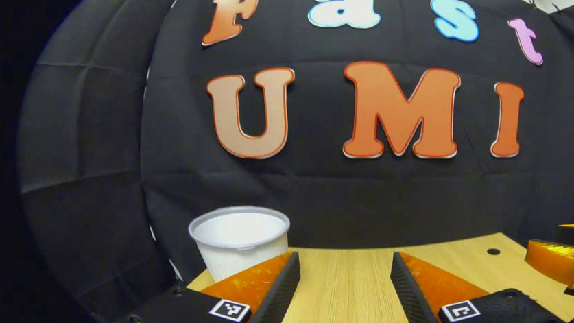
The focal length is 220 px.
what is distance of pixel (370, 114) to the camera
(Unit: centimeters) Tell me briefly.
The scene depth at pixel (370, 114) is 36.1 cm.
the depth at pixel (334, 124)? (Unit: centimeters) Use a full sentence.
From where the picture was taken, pixel (334, 124) is about 39.0 cm away.
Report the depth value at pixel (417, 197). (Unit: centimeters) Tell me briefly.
The camera's distance to pixel (417, 197) comes out to 37.2 cm.
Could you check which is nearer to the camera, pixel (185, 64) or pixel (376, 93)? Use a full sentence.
Of pixel (185, 64) and pixel (376, 93), the lower depth value goes to pixel (376, 93).
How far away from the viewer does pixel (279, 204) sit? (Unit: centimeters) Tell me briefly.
The depth of pixel (279, 204) is 45.0 cm.
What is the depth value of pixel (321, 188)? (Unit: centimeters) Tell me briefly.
The z-distance from the camera to pixel (321, 188) is 42.1 cm.
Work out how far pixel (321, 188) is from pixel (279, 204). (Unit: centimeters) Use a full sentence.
The segment joining pixel (321, 188) and pixel (279, 204) has a length of 9.9 cm.
